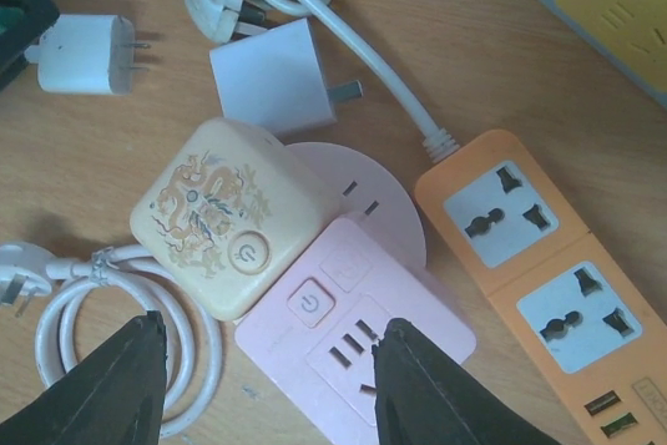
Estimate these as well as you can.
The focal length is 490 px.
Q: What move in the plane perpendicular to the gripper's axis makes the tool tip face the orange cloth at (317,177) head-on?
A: I can't see the orange cloth here.
Q: In this image, is the pink power strip at (352,357) less than 30 millimeters from the tips of the fingers?
A: no
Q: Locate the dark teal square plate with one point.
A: This image doesn't seem to have a dark teal square plate in it.
